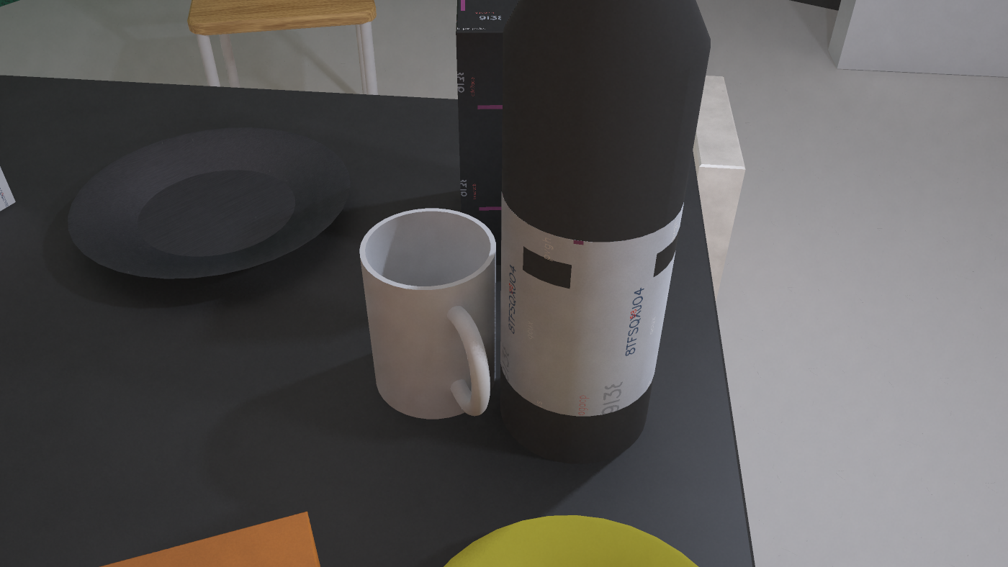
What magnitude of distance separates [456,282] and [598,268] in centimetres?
8.8

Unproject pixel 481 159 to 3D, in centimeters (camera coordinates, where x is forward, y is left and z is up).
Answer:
(55.2, 1.5, 8.2)

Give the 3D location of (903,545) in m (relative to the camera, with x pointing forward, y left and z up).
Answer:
(1.403, -0.670, -0.441)

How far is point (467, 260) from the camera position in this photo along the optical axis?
19.74 inches

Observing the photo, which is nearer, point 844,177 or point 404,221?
point 404,221

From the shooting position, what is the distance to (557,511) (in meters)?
0.445

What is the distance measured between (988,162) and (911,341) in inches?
34.99

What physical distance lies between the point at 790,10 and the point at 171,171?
3.052m

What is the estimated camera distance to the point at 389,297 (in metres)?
0.441

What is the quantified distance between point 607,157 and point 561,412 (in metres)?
0.158

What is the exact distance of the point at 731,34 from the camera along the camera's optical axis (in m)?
3.046

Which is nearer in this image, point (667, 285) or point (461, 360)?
point (667, 285)

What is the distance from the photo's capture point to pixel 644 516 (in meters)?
0.443

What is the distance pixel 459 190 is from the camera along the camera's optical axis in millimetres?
685

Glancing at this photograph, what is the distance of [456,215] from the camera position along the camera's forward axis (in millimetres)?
485

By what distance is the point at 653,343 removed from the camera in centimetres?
43.5

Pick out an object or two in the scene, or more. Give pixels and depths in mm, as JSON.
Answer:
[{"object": "mug", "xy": [433, 314], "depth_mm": 442}]
